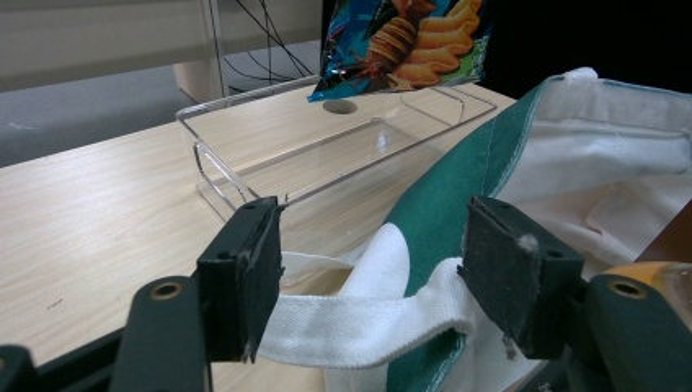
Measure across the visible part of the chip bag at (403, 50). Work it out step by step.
Physical span ≈ 13.1 cm
Opposite edges: (323, 50), (483, 50)
Span in pixels = 483 - 323 = 160 px
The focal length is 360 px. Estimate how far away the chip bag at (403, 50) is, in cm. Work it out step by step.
Depth = focal length · physical span / span in pixels = 360 · 13.1 / 160 = 29.5 cm
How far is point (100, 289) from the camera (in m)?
0.244
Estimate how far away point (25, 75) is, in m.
1.163
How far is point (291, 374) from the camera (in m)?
0.209
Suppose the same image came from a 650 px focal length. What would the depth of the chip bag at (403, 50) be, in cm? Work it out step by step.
Depth = focal length · physical span / span in pixels = 650 · 13.1 / 160 = 53.2 cm
